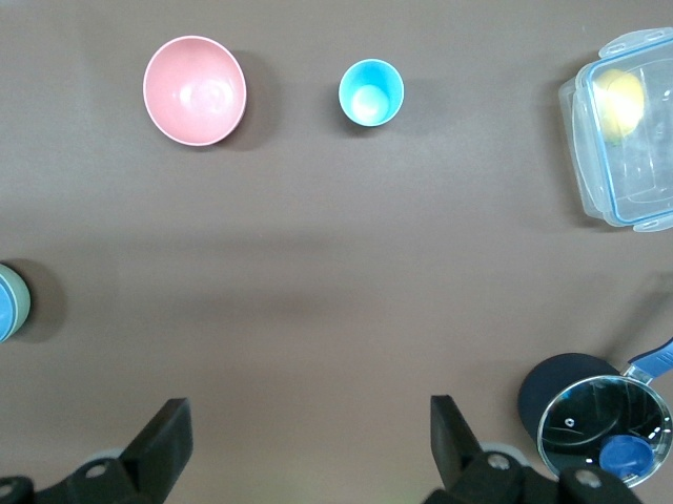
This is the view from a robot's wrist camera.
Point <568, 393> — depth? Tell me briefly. Roughly 524mm from the viewpoint.
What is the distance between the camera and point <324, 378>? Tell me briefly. It's roughly 634mm from the lens.
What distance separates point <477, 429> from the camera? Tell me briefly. It's about 634mm away.
